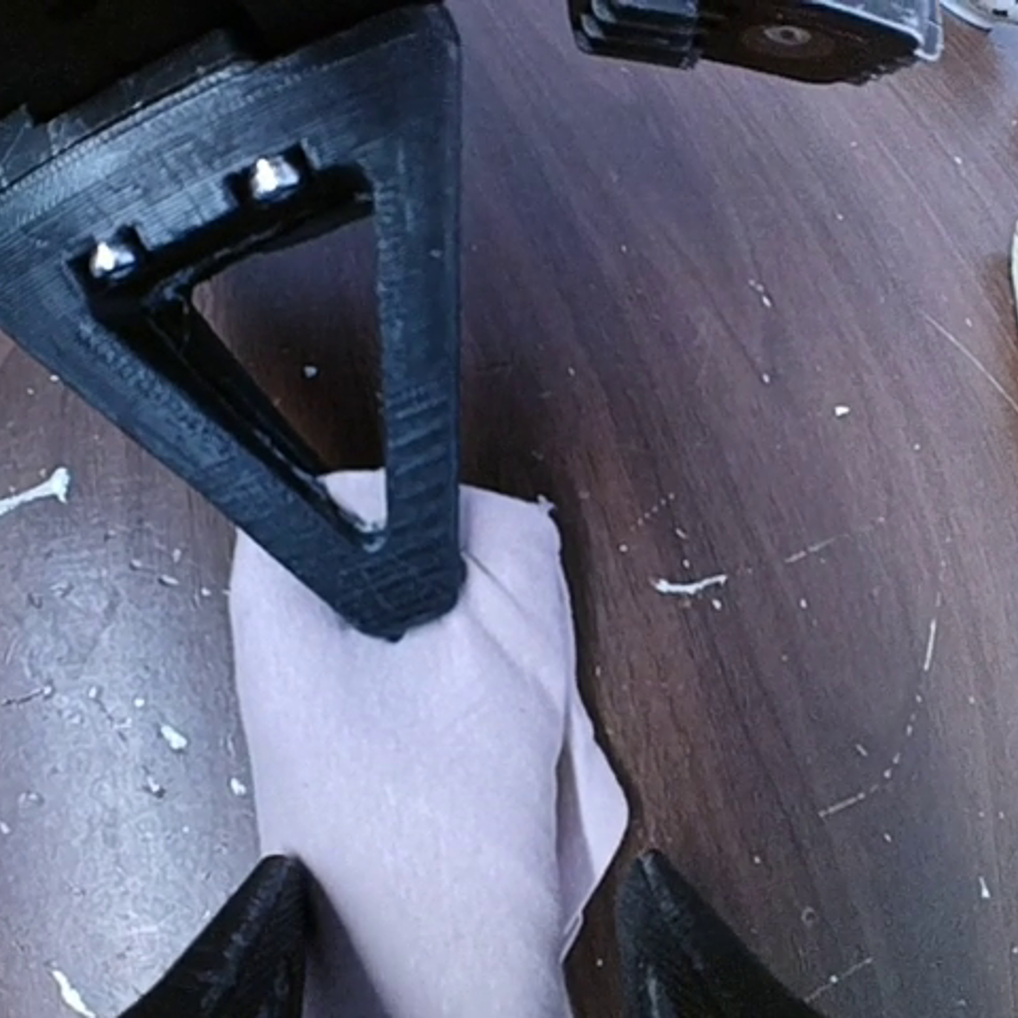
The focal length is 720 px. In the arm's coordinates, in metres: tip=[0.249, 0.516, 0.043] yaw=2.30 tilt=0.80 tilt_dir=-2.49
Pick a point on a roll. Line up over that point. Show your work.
Roll: pixel (423, 785)
Going straight down, the gripper lands at: (464, 891)
Offset right in the image ≈ -0.006 m
Offset up in the image ≈ 0.016 m
Image right, in the arm's axes = (cos(yaw), sin(yaw)) = (cos(2.30), sin(2.30)) = (-0.666, 0.746)
Image up, in the arm's axes = (-sin(yaw), cos(yaw)) = (-0.746, -0.666)
Move = offset right · image right + offset up · image up = -0.006 · (-0.666, 0.746) + 0.016 · (-0.746, -0.666) = (-0.008, -0.015) m
New position = tip + move = (0.249, 0.516) + (-0.008, -0.015) = (0.241, 0.501) m
Length of the move = √((-0.008)² + (-0.015)²) = 0.017 m
Lined up before moving (within 0.02 m)? 0.017 < 0.02, so yes
